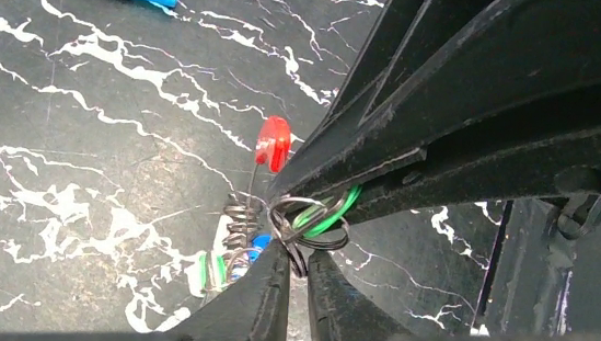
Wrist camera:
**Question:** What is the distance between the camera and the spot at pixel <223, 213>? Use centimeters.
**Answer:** Close to 29.7 cm.

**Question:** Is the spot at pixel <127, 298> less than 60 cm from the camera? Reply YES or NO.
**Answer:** YES

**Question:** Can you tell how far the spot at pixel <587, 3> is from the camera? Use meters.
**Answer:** About 0.065 m.

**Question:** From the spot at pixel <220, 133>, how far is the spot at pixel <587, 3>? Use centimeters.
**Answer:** Roughly 26.4 cm.

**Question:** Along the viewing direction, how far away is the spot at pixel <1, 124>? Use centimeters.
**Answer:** 27.2 cm or so.

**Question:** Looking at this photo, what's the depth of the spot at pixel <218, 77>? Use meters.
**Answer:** That's 0.325 m.

